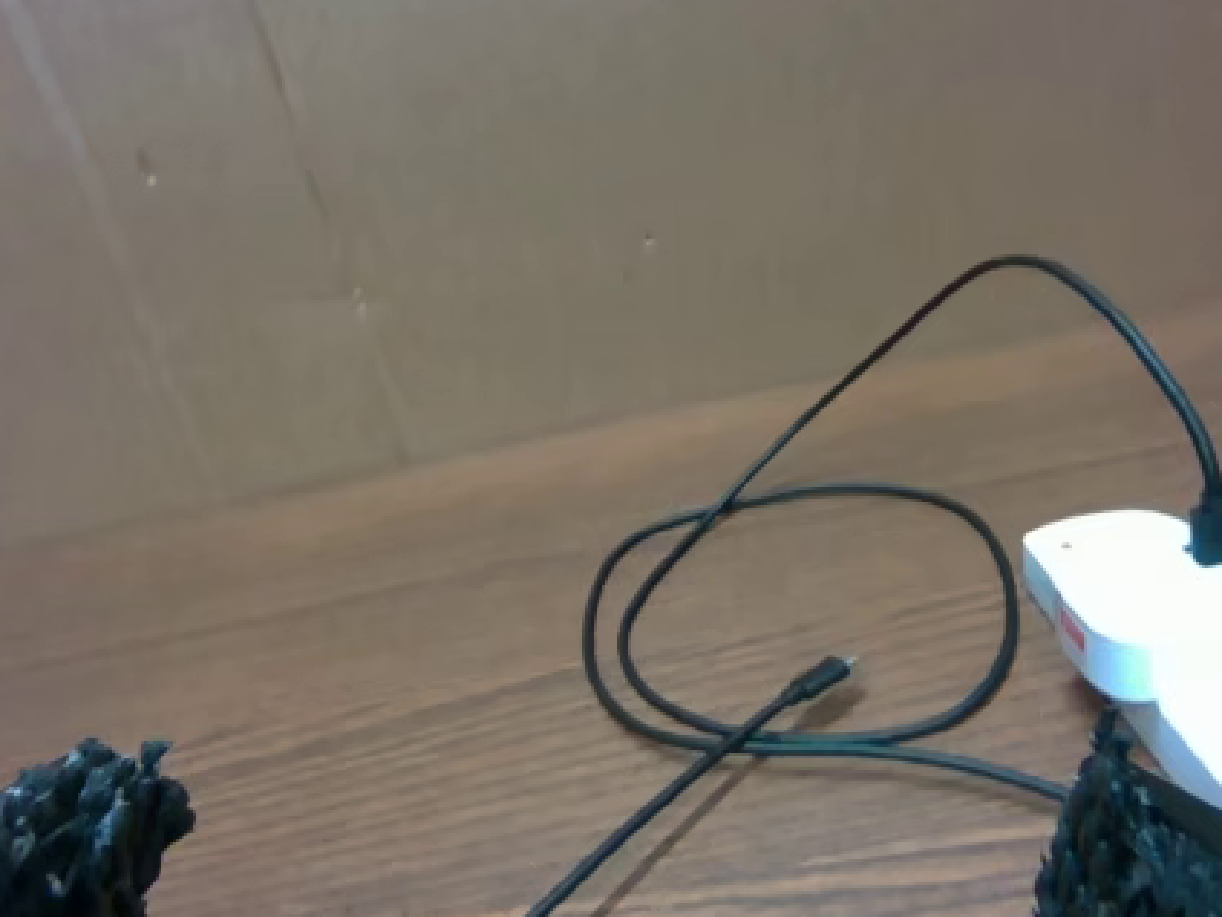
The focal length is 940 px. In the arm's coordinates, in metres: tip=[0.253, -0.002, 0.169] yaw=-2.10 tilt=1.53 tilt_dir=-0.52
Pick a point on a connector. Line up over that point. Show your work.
Connector: pixel (1220, 511)
Spot straight below the gripper: below the picture
Error right in the picture ≈ 0.162 m
Error up in the picture ≈ 0.176 m
Picture right, in the arm's axes = (cos(yaw), sin(yaw)) = (cos(-2.10), sin(-2.10)) = (-0.505, -0.863)
Picture up, in the arm's axes = (-sin(yaw), cos(yaw)) = (0.863, -0.505)
Move = error right × picture right + error up × picture up = 0.162 × (-0.505, -0.863) + 0.176 × (0.863, -0.505) = (0.070, -0.229) m
New position = tip + move = (0.253, -0.002) + (0.070, -0.229) = (0.323, -0.231) m
Distance to move = √(0.070² + (-0.229)²) = 0.239 m
Already lined up (within 0.02 m)? 0.239 ≥ 0.02, so no
